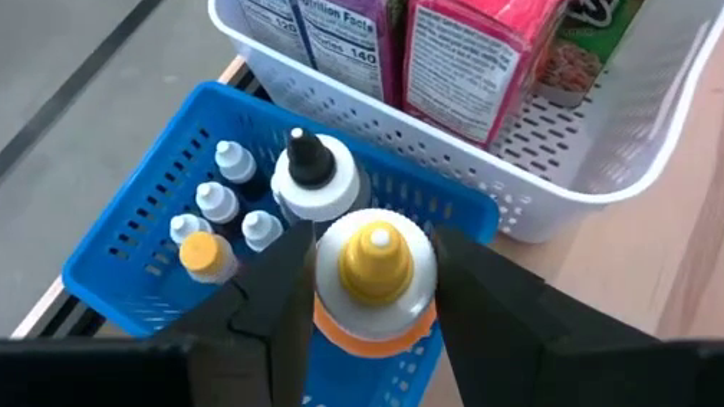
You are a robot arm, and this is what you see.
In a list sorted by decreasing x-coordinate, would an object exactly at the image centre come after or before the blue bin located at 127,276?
before
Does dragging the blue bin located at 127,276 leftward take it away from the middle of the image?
yes
